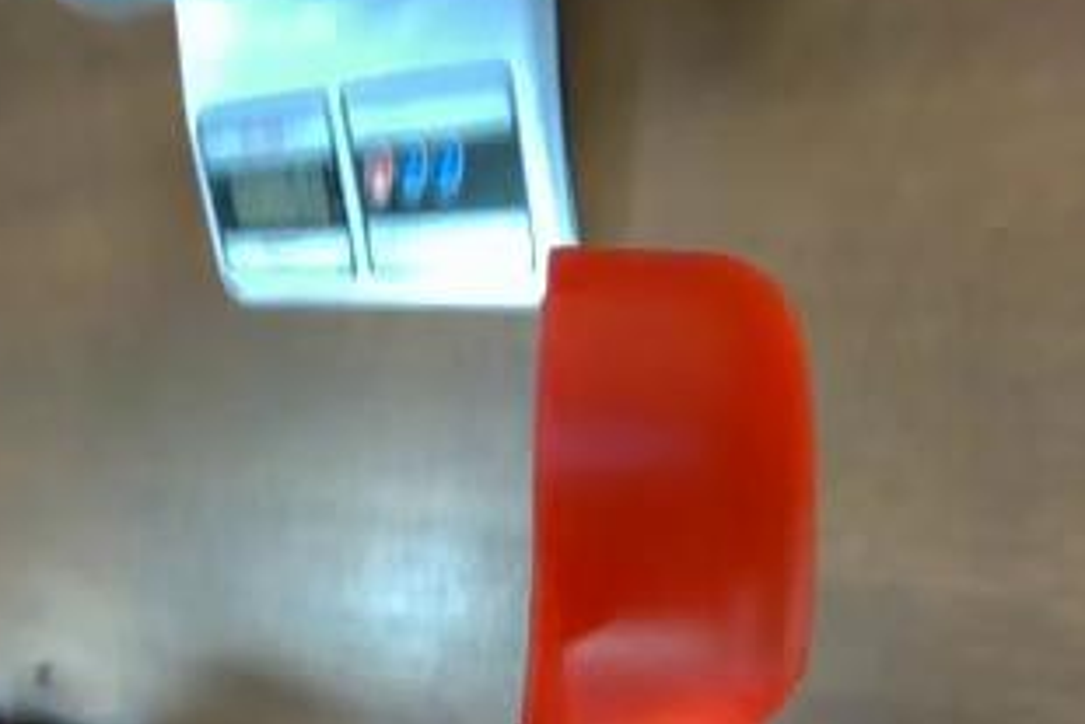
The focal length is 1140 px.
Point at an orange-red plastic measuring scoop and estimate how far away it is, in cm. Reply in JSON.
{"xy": [673, 613], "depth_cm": 9.6}
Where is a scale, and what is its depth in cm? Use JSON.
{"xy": [369, 47], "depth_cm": 32.6}
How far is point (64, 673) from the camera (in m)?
0.573
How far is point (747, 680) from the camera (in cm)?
9.8
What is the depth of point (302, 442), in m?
0.415
